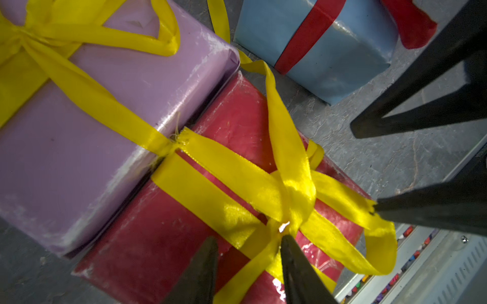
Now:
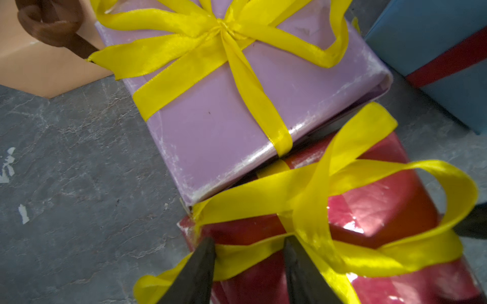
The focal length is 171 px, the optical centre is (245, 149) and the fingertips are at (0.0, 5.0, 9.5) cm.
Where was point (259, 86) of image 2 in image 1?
[105, 92]
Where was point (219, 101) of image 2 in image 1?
[57, 123]
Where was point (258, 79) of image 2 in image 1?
[101, 85]
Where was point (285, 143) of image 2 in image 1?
[160, 142]
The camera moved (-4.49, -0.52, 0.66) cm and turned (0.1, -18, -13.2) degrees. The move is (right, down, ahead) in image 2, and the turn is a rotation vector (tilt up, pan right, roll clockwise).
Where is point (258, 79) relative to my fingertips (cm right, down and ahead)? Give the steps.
In image 1: (101, 85)
Lens distortion: small
Corrected for the turn = (101, 85) rotated by (-0.1, 18, 13.2) degrees = (189, 75)
Parallax in x = 189 - 258 = -69 px
Pixels from centre = 189 - 245 = -56 px
Depth = (focal length * move right - pixels from centre * move ahead) / parallax = (171 * (-4.49) - (-56) * 0.66) / (-69) = (-767.79 - (-36.96)) / (-69) = -730.83 / (-69) = 10.6 cm
Right of the camera: about 0.8 cm
Down from the camera: about -4.1 cm
From the fingertips = (right, down, depth) - fingertips = (0.8, -4.1, 10.6) - (0.0, 5.0, 9.5) = (0.8, -9.1, 1.1) cm
If I closed now, would that point be between the fingertips? no
